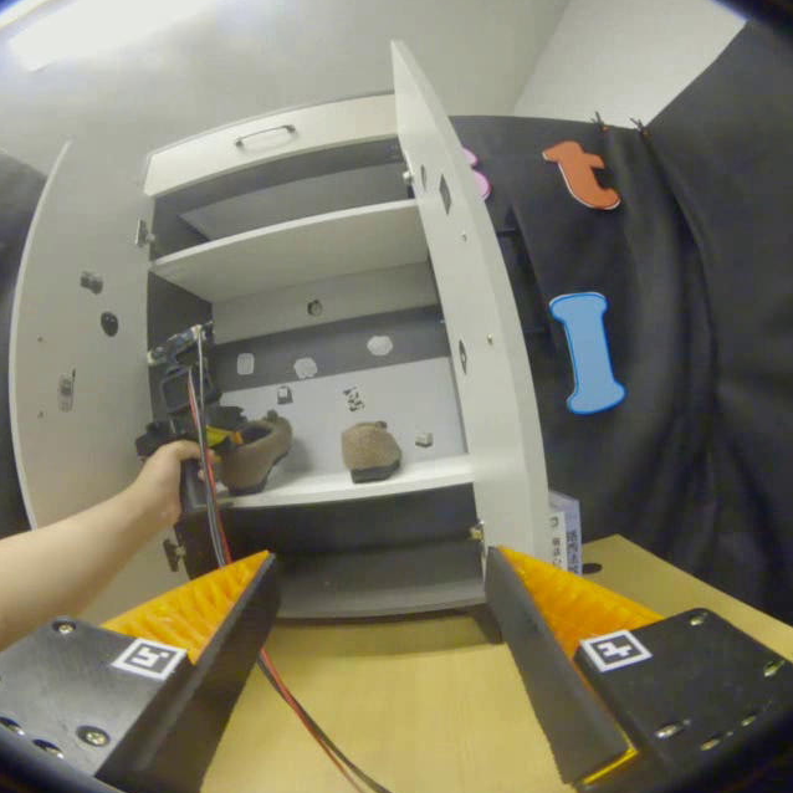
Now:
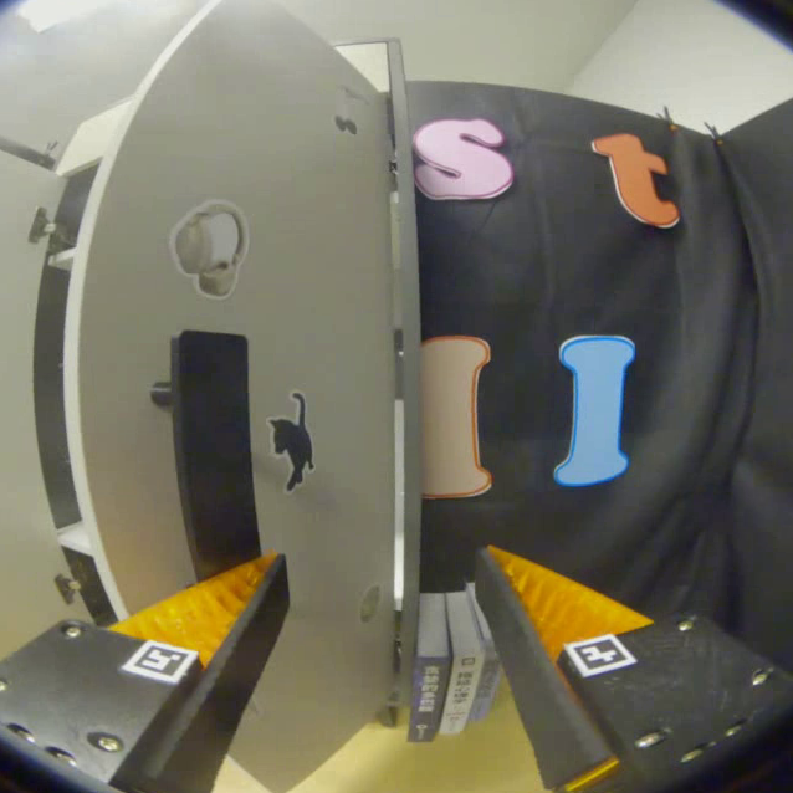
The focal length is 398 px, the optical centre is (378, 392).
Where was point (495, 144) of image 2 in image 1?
[470, 164]
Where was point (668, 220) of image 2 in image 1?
[611, 203]
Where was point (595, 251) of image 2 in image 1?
[561, 234]
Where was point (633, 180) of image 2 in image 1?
[579, 177]
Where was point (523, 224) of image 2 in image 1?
[503, 221]
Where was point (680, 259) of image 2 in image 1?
[627, 229]
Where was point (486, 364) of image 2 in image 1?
hidden
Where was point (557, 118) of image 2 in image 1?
[514, 137]
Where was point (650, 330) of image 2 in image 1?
[616, 287]
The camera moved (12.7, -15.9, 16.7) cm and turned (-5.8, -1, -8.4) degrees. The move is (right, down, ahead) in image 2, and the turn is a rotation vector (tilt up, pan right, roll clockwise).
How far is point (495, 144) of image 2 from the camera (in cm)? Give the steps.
In image 1: (470, 164)
Lens distortion: too large to triangulate
Depth: about 63.1 cm
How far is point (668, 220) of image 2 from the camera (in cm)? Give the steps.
In image 1: (611, 203)
Lens distortion: too large to triangulate
Depth: about 60.4 cm
